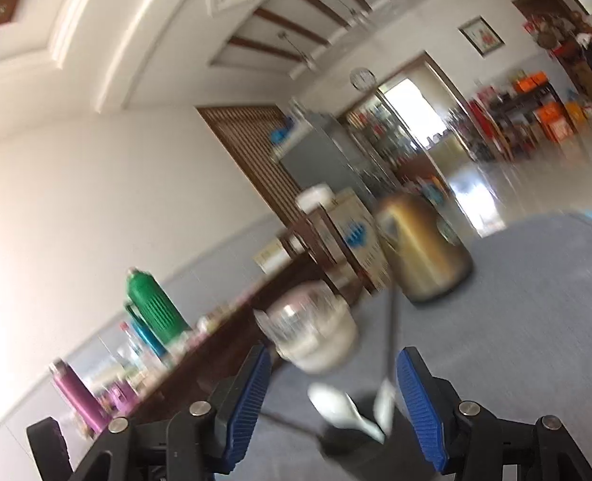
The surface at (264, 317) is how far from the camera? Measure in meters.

approximately 0.609 meters

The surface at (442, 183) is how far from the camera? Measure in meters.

approximately 4.076 meters

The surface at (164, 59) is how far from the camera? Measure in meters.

approximately 1.945 meters

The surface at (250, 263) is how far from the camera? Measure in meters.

approximately 2.288 meters

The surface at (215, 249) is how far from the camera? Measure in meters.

approximately 2.122 meters

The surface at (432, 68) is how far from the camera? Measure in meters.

approximately 3.517 meters

